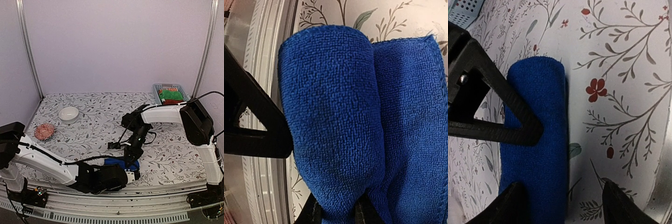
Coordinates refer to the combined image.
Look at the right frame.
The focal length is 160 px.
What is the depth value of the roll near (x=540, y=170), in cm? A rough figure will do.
About 10 centimetres.
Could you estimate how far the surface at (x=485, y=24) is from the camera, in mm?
About 286 millimetres.
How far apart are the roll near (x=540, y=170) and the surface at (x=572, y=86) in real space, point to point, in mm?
About 73 millimetres.
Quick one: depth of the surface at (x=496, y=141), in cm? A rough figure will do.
About 10 centimetres.
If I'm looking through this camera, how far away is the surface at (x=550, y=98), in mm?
About 108 millimetres.
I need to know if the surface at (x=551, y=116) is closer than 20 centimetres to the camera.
Yes.
